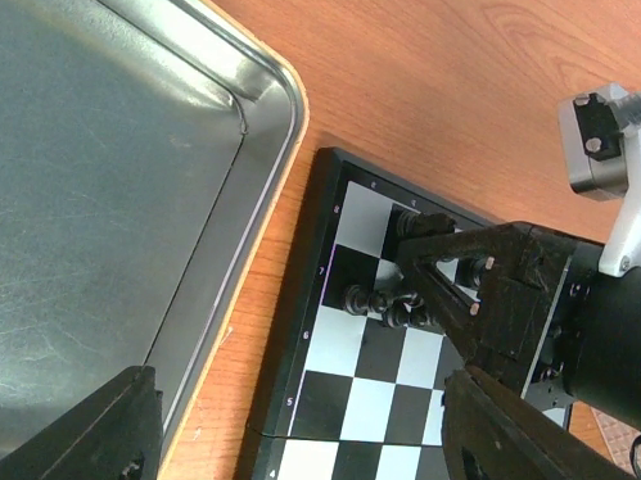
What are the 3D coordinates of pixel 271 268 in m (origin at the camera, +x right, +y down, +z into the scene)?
(-0.024, 0.014, 0.250)

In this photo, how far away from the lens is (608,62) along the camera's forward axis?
0.45 m

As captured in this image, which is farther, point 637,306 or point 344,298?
point 344,298

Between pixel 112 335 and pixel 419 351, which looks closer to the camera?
pixel 112 335

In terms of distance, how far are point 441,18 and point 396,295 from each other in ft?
0.59

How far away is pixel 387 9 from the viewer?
0.948ft

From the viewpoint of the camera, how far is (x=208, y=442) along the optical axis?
23.4cm

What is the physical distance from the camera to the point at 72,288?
0.19 meters

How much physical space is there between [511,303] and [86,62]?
0.19 m

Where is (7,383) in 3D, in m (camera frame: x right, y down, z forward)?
(-0.115, 0.053, 0.180)

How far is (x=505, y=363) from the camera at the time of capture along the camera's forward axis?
0.18m

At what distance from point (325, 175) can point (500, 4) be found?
213 millimetres

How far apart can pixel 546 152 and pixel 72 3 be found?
0.34m

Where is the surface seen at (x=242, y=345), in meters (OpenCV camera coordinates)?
(-0.038, 0.051, 0.242)

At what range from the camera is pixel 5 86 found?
0.576ft

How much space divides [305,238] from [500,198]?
0.18 m

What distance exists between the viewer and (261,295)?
247 mm

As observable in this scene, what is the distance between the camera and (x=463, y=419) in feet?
0.30

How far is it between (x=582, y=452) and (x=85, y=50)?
205mm

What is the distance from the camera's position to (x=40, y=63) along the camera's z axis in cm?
18.2

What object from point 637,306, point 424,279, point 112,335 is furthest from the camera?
point 424,279

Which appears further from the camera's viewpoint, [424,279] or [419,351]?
[419,351]

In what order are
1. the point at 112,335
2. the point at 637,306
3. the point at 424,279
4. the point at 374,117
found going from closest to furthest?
the point at 637,306, the point at 112,335, the point at 424,279, the point at 374,117
